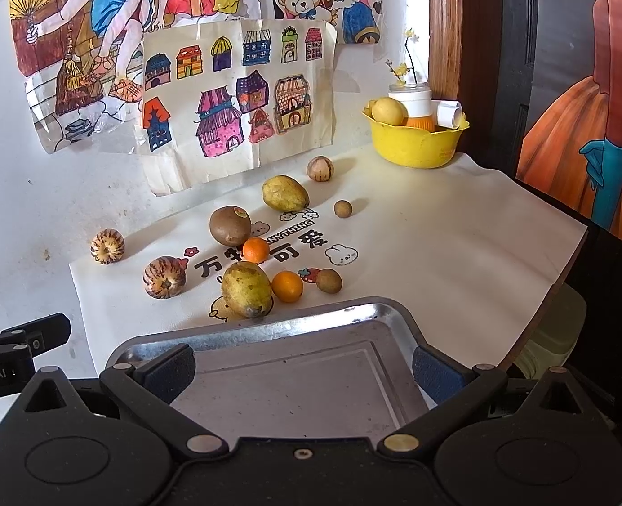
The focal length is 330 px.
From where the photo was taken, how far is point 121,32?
0.330 m

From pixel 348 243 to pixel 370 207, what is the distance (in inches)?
3.81

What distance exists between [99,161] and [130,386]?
464mm

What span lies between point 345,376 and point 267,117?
1.433 feet

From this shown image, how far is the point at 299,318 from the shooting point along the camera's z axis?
321 mm

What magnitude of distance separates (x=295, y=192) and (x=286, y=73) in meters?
0.225

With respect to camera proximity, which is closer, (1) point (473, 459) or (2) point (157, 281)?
(1) point (473, 459)

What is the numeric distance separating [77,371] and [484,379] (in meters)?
0.706

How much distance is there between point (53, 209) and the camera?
39.2 centimetres

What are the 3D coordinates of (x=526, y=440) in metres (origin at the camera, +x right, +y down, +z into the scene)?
(0.044, 0.037, 0.049)

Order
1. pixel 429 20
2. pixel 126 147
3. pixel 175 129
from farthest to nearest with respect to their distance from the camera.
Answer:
pixel 429 20
pixel 175 129
pixel 126 147

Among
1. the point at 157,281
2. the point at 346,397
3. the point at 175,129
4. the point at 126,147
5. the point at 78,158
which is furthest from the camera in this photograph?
the point at 175,129

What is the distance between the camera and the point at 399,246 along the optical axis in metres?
0.442

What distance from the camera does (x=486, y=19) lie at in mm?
550

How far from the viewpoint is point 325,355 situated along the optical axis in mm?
303

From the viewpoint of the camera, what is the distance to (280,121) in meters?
0.559

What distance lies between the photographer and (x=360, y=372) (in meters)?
0.288

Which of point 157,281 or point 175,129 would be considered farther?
point 175,129

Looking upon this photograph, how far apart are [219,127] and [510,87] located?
0.712 metres

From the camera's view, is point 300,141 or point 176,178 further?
point 300,141

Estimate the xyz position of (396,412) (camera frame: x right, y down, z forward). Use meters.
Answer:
(0.073, 0.133, 0.254)

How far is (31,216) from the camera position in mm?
370

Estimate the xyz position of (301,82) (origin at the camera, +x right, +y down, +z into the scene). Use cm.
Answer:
(-1.6, -30.4, 54.9)
